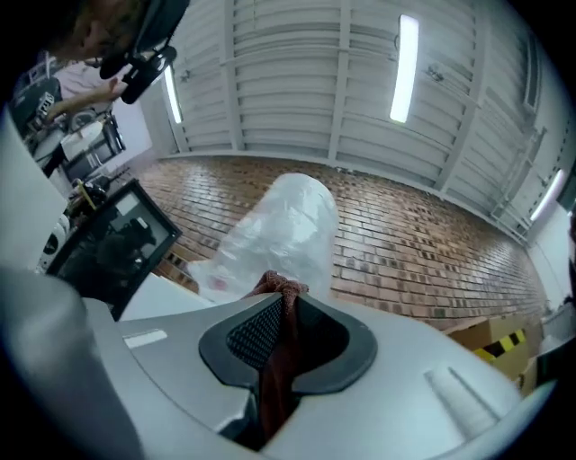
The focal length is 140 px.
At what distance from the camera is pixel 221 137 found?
6.722 ft

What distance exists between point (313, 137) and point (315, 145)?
0.433 feet

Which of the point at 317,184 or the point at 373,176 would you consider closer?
the point at 317,184

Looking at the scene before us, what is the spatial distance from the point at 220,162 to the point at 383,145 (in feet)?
7.242

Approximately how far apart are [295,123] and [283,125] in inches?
7.66

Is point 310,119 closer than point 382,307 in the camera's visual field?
No

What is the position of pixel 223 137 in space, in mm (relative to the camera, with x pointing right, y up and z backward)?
(-1218, 1591, -2052)

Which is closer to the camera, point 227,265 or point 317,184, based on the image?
point 227,265

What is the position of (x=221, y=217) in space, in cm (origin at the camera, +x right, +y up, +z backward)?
(-46.2, 5.3, -84.8)

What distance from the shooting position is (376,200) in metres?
1.022

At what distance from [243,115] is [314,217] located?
239.7 centimetres

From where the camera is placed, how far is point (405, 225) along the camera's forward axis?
0.819m

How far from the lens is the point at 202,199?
1.000 m

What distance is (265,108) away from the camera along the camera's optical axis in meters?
1.595

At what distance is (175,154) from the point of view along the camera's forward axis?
2282mm

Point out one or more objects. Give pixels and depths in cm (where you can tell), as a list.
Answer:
- cloth (281, 360)
- bottle (280, 234): 25.8 cm

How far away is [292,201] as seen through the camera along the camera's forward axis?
0.323 metres

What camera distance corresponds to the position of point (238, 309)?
0.069 m
